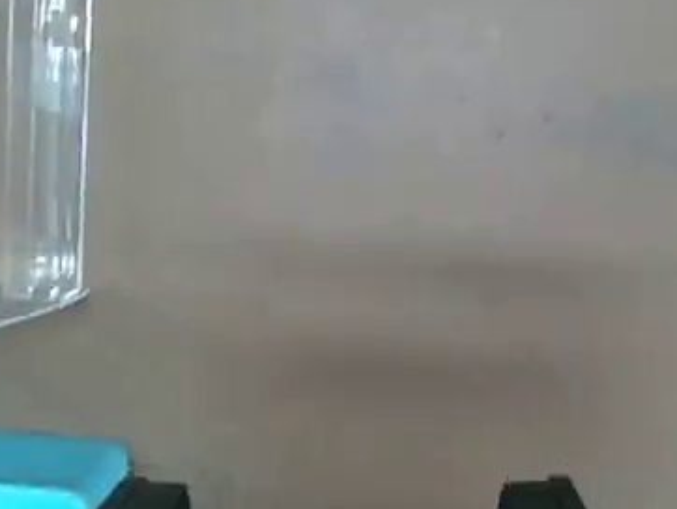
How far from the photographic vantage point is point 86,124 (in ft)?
1.846

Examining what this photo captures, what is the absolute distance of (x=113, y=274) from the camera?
22.80 inches

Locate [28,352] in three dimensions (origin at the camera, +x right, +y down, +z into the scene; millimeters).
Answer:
(-247, 79, 596)

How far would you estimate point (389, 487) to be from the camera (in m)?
0.585

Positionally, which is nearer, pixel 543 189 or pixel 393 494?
pixel 543 189

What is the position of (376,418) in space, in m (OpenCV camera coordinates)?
(0.031, 0.131, 0.577)

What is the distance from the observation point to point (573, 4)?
0.515m

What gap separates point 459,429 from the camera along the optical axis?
1.877 feet

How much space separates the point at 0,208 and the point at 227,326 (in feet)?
0.644

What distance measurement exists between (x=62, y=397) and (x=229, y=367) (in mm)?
139

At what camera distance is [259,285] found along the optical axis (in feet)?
1.869

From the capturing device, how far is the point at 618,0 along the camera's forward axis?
51.1 cm

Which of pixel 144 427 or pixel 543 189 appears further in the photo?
pixel 144 427

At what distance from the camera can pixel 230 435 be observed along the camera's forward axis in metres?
0.591

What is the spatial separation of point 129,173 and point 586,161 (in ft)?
1.134

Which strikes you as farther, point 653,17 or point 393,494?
point 393,494

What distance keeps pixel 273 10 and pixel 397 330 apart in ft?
0.843

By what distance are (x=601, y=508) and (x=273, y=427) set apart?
0.274 metres

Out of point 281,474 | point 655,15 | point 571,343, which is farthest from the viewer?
point 281,474

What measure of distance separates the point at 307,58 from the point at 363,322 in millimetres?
204

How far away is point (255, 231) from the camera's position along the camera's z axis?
0.563 metres

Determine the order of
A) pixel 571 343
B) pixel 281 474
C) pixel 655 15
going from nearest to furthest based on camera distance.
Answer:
pixel 655 15, pixel 571 343, pixel 281 474

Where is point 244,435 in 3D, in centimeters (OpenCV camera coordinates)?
(-7.6, 14.6, 59.0)
